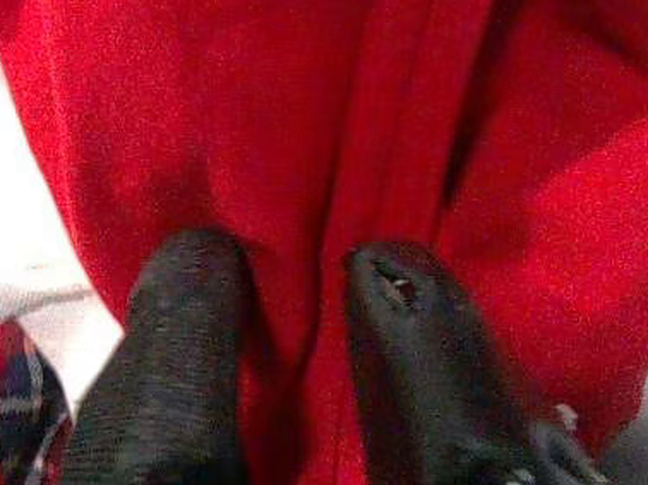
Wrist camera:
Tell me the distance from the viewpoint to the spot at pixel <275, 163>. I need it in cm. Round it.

About 10 centimetres.

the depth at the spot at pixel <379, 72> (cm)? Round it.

10 centimetres, roughly.

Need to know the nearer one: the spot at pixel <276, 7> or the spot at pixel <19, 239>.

The nearer one is the spot at pixel <276, 7>.

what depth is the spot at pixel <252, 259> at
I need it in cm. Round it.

Roughly 10 centimetres from the viewpoint.

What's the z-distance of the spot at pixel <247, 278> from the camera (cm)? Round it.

Looks like 10 centimetres.

